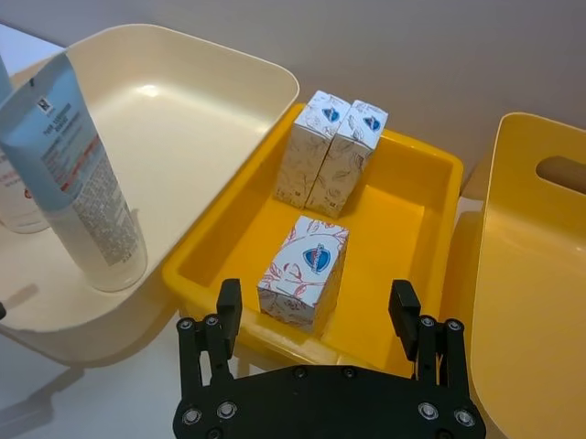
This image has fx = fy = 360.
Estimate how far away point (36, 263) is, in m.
0.304
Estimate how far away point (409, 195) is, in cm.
39.2
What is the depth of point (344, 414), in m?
0.107
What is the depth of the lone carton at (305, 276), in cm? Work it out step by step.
True size ≈ 6.8 cm
Edge pixels: (284, 322), (331, 224)
Size in pixels = √((331 − 284)² + (322 − 224)²) = 109 px
Depth = focal length × true size / size in pixels = 360 × 6.8 / 109 = 22.5 cm
